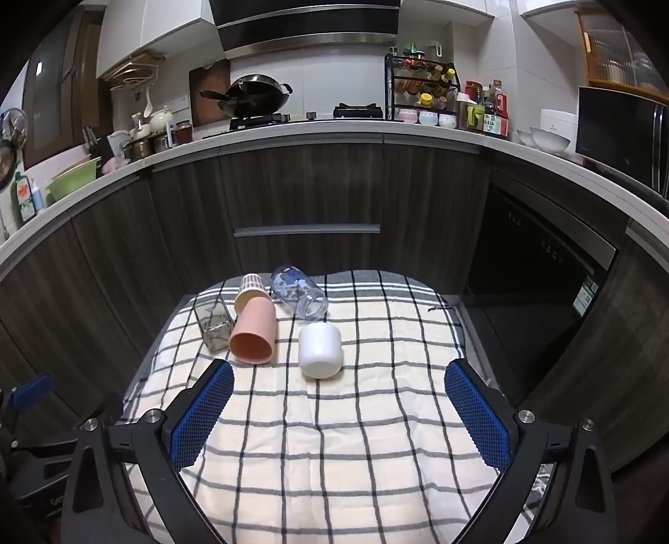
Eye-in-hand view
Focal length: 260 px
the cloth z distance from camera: 11.0 inches
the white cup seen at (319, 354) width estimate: 2.5 inches
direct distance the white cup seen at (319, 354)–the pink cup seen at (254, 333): 4.0 inches
